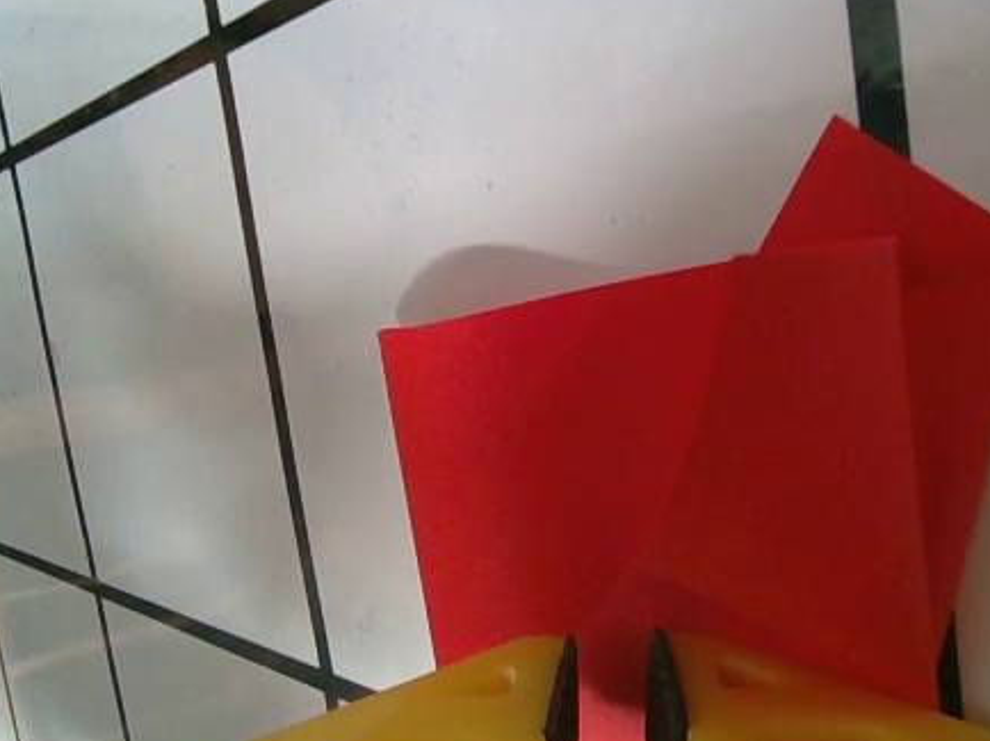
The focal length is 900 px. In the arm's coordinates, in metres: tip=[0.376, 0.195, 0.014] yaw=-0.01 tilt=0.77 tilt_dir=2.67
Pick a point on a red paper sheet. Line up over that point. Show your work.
Red paper sheet: at (733, 450)
Where the gripper would land: (634, 670)
Error right in the image ≈ 0.013 m
Error up in the image ≈ 0.026 m
Image right, in the arm's axes = (cos(yaw), sin(yaw)) = (cos(-0.01), sin(-0.01)) = (1.000, -0.010)
Image up, in the arm's axes = (-sin(yaw), cos(yaw)) = (0.010, 1.000)
Move = error right · image right + error up · image up = 0.013 · (1.000, -0.010) + 0.026 · (0.010, 1.000) = (0.013, 0.026) m
Goal = tip + move = (0.376, 0.195) + (0.013, 0.026) = (0.389, 0.221) m
Distance to move = √(0.013² + 0.026²) = 0.029 m
Lined up already (within 0.02 m)? 0.029 ≥ 0.02, so no
